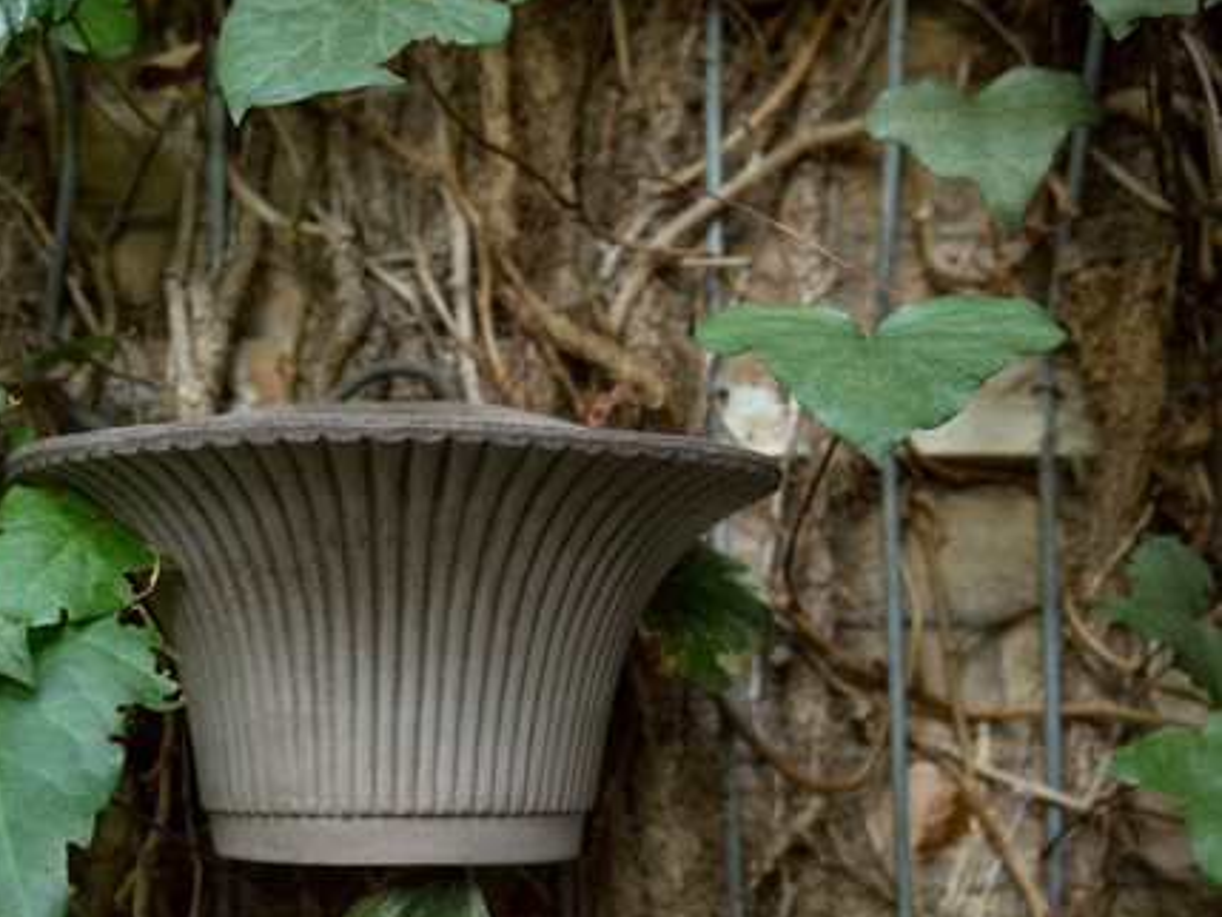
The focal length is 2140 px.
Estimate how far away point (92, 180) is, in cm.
93.4
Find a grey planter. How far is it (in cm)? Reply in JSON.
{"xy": [400, 610], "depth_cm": 76.7}
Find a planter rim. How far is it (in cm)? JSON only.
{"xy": [385, 431], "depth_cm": 70.3}
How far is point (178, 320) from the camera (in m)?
0.92
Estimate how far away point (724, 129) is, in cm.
94.2
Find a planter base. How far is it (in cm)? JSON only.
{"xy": [397, 838], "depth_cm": 77.8}
